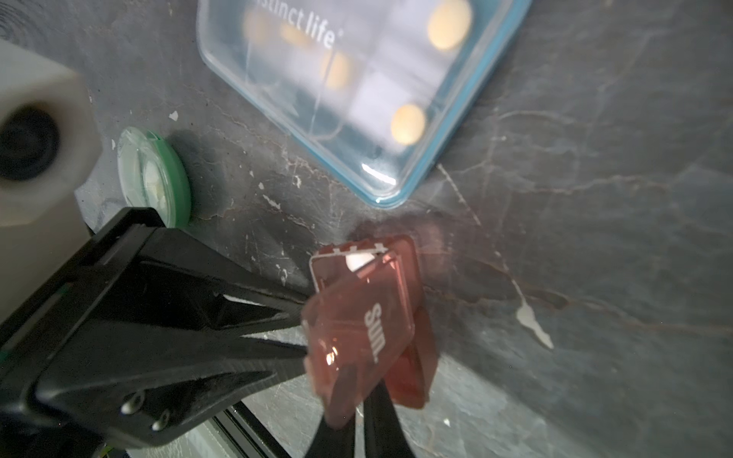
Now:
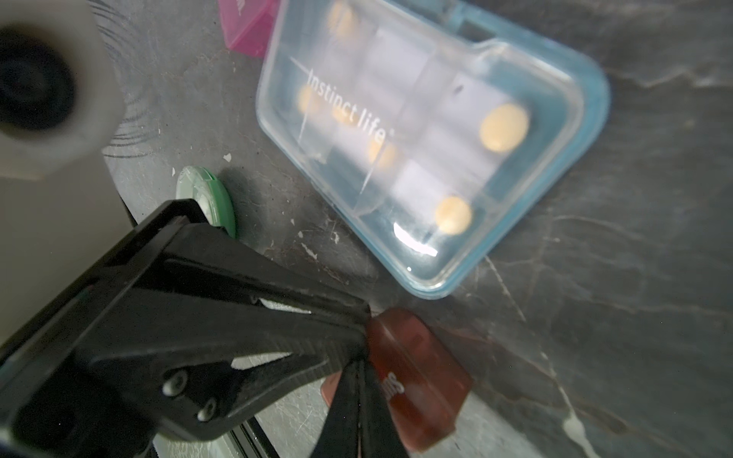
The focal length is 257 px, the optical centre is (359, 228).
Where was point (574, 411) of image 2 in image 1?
[525, 298]
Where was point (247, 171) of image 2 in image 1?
[197, 127]
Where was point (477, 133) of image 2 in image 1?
[426, 32]
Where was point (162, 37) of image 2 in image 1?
out of view
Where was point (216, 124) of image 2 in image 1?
[156, 79]
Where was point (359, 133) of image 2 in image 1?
[311, 56]
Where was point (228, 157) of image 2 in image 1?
[174, 115]
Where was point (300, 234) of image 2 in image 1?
[261, 185]
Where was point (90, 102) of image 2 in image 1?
moved
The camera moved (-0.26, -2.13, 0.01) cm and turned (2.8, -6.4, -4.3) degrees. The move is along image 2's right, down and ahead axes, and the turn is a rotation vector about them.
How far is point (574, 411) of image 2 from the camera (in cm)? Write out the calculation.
Same point in image 1: (525, 298)
Lens distortion: small, but non-square pixels can throw off triangulation
Depth ≈ 7.7 cm
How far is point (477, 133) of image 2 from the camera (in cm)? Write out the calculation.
Same point in image 1: (426, 32)
Lens distortion: small, but non-square pixels can throw off triangulation
Depth ≈ 7.5 cm
